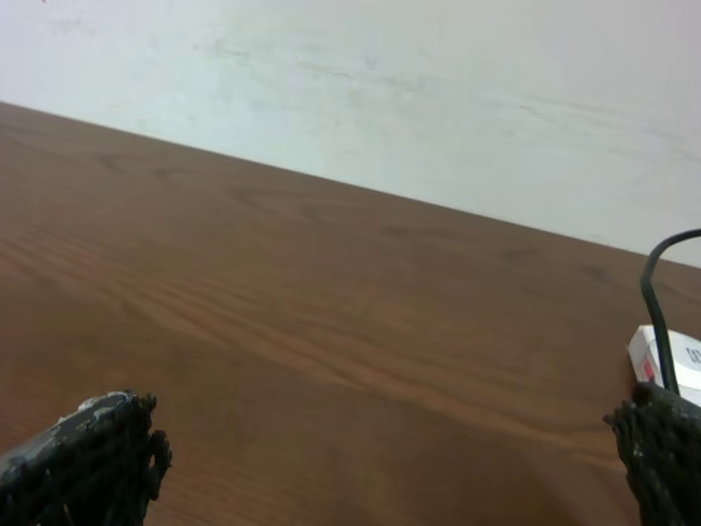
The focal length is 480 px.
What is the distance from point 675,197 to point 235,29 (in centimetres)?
58.4

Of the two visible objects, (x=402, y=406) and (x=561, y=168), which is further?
(x=561, y=168)

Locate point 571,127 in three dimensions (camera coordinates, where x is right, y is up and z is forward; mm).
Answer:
(261, 159, 542)

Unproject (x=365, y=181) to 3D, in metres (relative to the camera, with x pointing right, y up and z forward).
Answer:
(0.022, 0.113, 0.660)

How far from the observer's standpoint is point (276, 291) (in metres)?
0.429

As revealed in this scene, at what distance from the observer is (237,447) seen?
291mm

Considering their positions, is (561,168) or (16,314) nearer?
(16,314)

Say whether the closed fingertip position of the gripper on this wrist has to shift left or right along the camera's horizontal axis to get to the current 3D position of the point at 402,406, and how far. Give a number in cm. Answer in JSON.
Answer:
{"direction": "right", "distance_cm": 3.1}

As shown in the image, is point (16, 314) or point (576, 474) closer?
point (576, 474)

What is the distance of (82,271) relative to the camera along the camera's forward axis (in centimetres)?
43.2

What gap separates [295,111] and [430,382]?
0.435 metres

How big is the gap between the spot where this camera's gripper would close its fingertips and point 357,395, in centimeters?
24.5

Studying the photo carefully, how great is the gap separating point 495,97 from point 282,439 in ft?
1.487

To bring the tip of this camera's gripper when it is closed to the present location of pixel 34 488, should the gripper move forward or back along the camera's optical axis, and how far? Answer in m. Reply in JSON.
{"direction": "back", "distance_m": 0.026}

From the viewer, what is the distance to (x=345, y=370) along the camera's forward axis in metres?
0.353

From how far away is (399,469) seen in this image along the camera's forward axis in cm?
28.5

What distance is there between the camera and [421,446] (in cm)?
30.0

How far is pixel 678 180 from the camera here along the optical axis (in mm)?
531

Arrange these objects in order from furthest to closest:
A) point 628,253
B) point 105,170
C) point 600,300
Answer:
point 105,170 → point 628,253 → point 600,300

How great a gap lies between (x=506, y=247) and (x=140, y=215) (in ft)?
1.347

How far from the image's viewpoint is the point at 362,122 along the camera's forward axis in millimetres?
620

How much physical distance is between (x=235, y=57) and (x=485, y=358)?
0.505m

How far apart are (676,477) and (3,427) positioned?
0.345 m

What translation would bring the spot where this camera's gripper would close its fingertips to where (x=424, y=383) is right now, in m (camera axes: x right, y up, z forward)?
(0.050, -0.054, 0.252)

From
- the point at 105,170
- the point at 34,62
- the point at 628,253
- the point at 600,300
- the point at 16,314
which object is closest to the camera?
the point at 16,314

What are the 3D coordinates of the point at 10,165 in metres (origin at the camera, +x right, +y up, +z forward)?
(-0.426, 0.122, 0.613)

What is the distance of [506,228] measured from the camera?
58.3 centimetres
